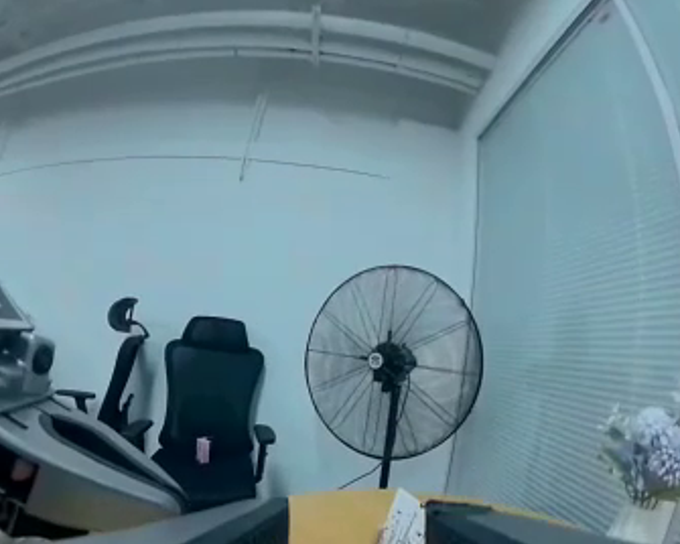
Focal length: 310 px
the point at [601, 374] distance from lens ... 0.62 m.
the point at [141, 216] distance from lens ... 1.81 m.
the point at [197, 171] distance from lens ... 1.90 m.
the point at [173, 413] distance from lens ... 1.36 m.
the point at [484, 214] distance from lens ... 1.55 m.
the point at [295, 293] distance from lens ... 1.72 m.
